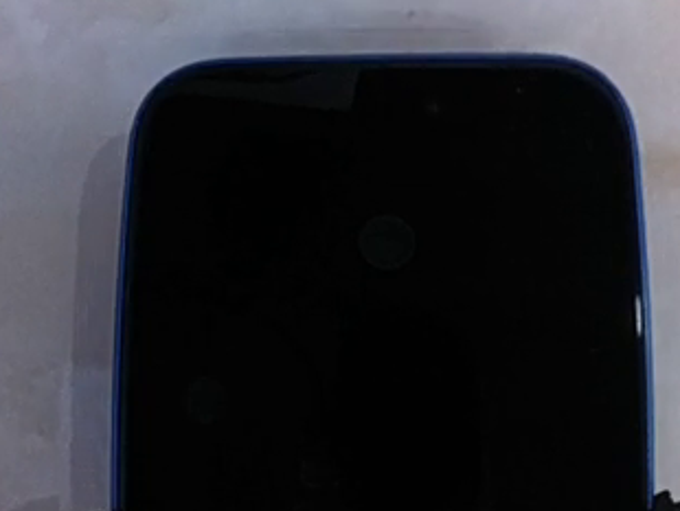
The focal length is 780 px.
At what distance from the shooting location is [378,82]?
101 millimetres

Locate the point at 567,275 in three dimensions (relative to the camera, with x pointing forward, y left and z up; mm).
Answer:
(96, -29, -3)

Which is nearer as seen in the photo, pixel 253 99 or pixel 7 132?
pixel 253 99

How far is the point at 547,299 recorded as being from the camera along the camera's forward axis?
0.313ft

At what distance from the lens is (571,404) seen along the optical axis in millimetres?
93

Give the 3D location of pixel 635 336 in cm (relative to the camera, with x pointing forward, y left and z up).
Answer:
(9.4, -3.7, -1.1)

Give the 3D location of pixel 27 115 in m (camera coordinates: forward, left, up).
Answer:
(0.134, 0.058, 0.025)

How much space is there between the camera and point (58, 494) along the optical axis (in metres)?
0.119

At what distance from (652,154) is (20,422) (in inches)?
4.54

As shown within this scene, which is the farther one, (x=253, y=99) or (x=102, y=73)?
(x=102, y=73)

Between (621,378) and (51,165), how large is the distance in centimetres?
10.0

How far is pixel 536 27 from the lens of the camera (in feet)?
0.423

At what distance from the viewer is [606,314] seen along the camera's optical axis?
0.094m

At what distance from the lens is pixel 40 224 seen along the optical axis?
0.129m

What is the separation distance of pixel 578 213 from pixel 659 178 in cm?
3.4

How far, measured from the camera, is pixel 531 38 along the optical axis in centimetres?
12.9

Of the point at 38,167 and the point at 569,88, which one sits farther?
the point at 38,167

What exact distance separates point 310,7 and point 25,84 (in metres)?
0.056

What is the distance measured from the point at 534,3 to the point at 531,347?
0.067 m

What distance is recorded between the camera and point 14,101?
0.135 metres
